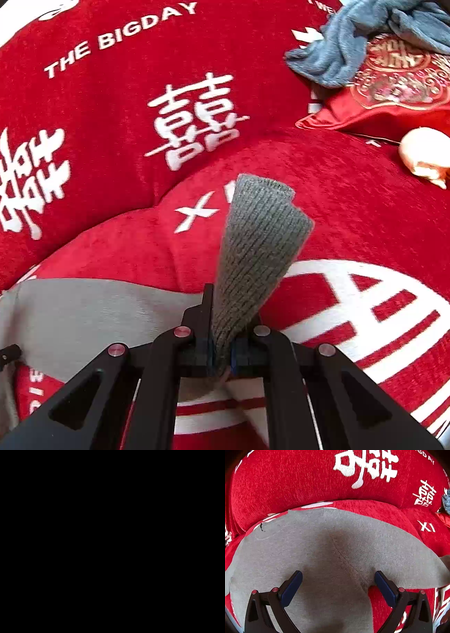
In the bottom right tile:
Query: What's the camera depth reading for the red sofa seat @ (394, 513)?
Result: approximately 8.5 inches
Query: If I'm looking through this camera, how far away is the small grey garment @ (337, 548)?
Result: approximately 5.6 inches
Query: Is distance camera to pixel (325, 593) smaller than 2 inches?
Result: nope
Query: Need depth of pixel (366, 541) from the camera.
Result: approximately 5.7 inches
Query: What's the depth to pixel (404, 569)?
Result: approximately 4.5 inches
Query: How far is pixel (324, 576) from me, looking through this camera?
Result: approximately 4.6 inches
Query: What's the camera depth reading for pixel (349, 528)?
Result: approximately 6.5 inches
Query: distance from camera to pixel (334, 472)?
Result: approximately 5.9 inches
